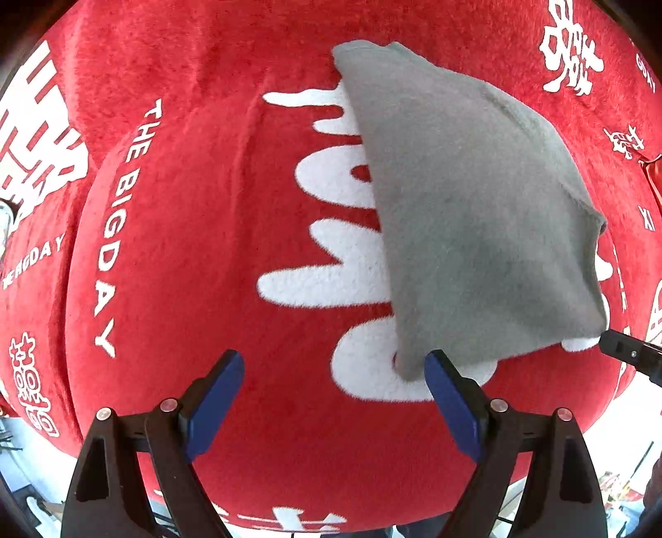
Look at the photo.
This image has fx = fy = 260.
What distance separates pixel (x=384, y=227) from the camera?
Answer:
17.0 cm
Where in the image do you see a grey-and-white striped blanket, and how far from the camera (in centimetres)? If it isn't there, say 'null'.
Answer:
null
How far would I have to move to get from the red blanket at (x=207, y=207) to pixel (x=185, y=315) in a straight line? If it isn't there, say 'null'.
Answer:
8.7 cm
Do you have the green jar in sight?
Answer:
nope
